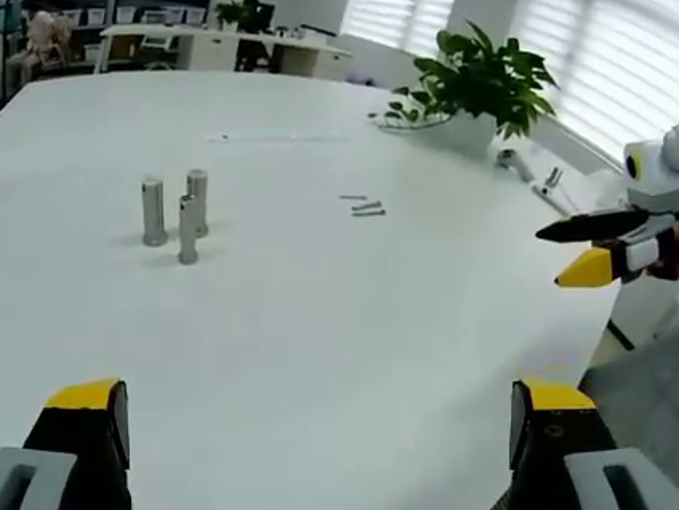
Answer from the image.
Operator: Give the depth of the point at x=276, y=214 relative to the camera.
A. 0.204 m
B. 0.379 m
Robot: B.
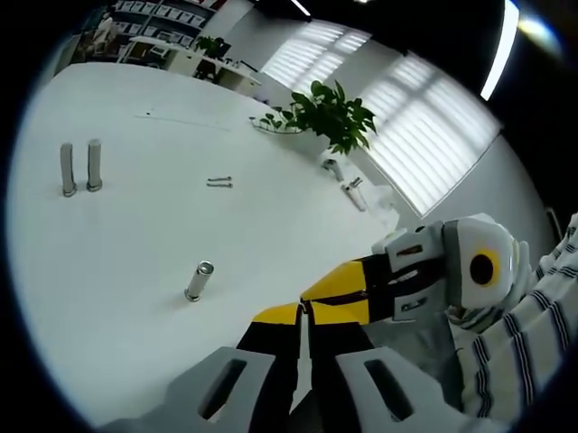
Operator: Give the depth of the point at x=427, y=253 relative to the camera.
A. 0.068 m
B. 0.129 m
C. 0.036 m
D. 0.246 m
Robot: B.
